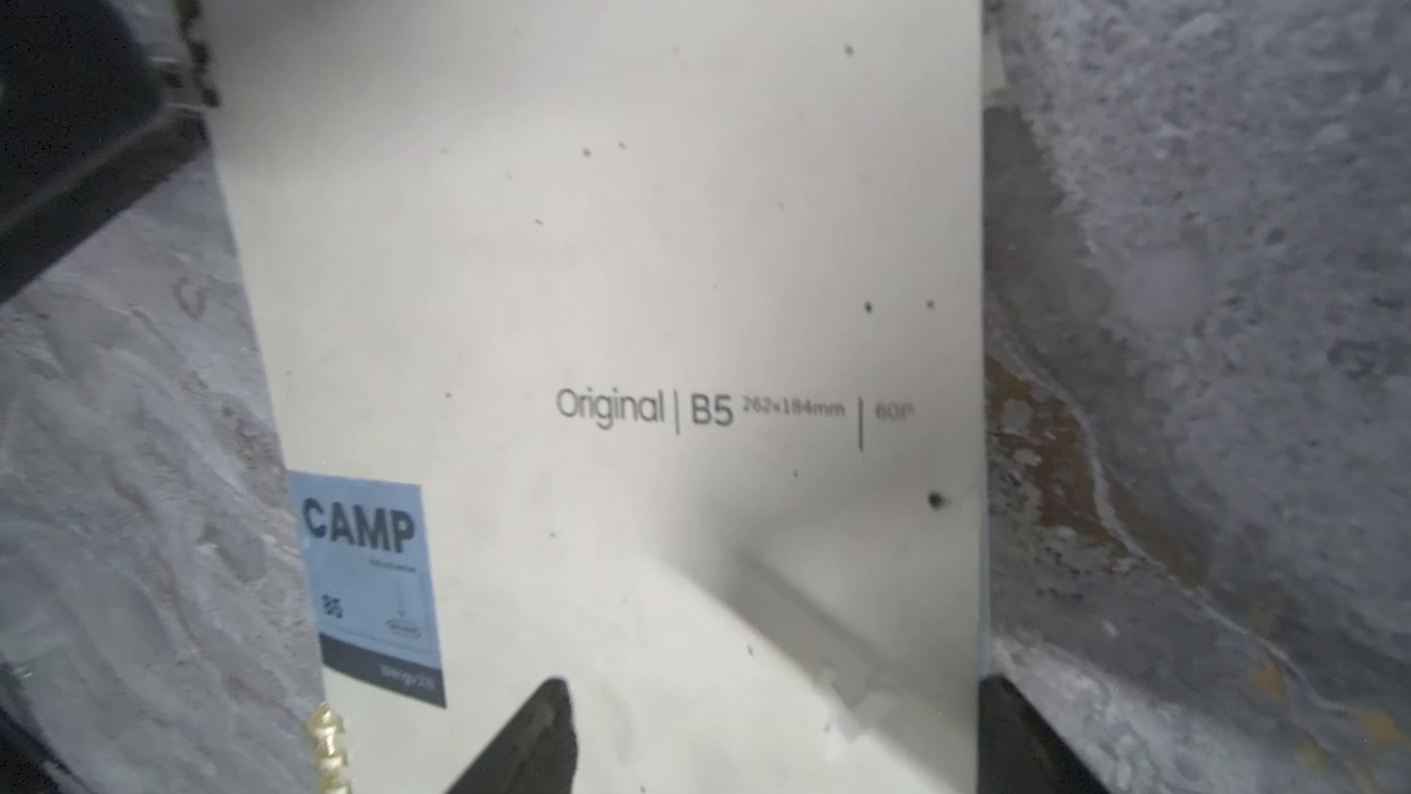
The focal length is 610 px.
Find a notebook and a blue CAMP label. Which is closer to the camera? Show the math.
Notebook: pixel (591, 82), depth: about 10.9 cm
Blue CAMP label: pixel (363, 518), depth: about 16.1 cm
Compare the depths: 10.9 < 16.1
Closer: notebook
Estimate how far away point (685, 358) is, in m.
0.114
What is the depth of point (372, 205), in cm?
13.5
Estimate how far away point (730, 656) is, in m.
0.126
